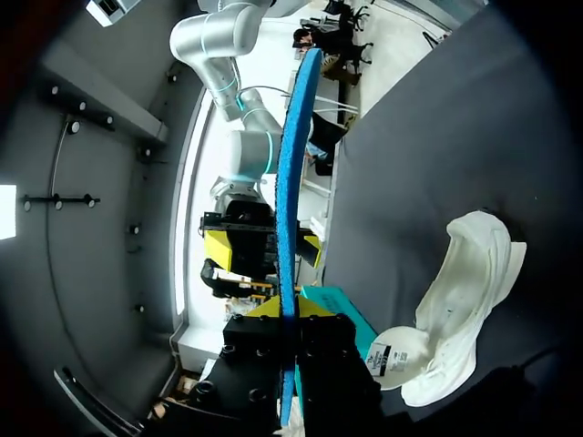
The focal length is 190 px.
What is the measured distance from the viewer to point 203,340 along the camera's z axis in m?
2.867

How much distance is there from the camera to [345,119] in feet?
9.884

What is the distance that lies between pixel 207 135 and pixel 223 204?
335.9 cm

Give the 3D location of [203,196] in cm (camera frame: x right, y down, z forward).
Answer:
(-147.0, -46.1, 303.1)

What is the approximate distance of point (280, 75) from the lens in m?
2.912

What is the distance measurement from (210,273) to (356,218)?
2.156m

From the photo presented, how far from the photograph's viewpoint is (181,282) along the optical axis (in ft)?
9.314

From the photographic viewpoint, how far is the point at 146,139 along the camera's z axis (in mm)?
2170

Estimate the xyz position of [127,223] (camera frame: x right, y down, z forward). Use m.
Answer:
(-2.581, 0.004, 2.267)

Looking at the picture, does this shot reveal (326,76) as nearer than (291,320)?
No

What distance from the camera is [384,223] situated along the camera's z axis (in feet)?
1.442

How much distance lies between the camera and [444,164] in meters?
0.241

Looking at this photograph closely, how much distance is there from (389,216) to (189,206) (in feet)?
10.720

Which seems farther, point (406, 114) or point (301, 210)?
point (301, 210)

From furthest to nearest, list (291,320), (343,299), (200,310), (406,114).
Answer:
(200,310) → (343,299) → (406,114) → (291,320)

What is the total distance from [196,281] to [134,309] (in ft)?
4.598

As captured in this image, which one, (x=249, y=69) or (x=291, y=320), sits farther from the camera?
(x=249, y=69)

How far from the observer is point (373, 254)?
18.73 inches

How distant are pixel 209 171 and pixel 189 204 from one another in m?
0.664

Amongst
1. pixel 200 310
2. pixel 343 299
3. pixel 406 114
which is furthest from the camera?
pixel 200 310

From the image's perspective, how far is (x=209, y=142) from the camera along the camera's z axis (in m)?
2.971

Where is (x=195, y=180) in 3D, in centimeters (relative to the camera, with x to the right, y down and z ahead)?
(-164.4, -74.1, 301.0)

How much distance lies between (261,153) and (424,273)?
1.275ft
